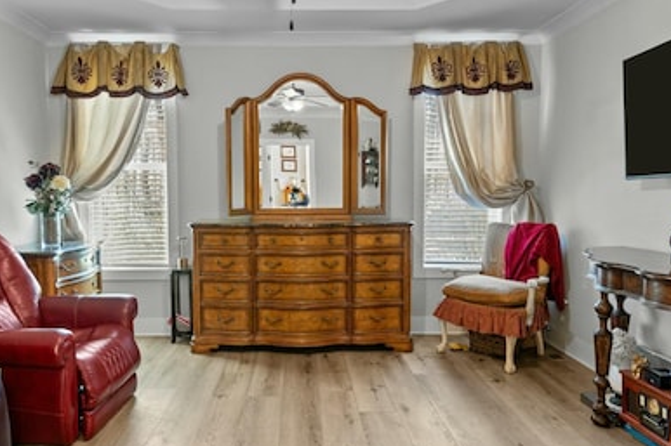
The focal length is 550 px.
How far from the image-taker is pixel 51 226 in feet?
12.9

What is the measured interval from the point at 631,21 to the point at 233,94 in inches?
117

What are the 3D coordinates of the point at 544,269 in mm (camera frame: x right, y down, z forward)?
(1517, 336, 4112)

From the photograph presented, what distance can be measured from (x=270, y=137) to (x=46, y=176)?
177cm

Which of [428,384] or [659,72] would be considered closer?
[659,72]

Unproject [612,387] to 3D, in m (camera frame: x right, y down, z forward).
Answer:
(1.69, 1.01, 3.51)

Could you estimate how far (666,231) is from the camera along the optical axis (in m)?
3.22

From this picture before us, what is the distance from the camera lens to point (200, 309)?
4.25 meters

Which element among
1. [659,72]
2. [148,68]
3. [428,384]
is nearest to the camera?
[659,72]

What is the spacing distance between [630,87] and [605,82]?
53 cm

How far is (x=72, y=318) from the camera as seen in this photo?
324cm

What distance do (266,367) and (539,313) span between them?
2.01 metres

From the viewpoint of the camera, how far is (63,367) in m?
2.59

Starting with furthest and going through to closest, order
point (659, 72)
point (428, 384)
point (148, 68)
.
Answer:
point (148, 68) → point (428, 384) → point (659, 72)

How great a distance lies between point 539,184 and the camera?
189 inches

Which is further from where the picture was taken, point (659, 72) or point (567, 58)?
point (567, 58)

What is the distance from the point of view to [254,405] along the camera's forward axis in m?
3.29

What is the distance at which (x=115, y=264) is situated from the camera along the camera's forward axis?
4767 mm

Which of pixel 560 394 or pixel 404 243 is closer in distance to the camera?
pixel 560 394

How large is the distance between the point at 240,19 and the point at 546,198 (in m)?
2.91

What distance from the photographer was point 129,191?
4.70m

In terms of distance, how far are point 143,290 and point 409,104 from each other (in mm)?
2857

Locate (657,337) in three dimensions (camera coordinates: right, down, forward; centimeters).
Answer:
(187, 66, 335)
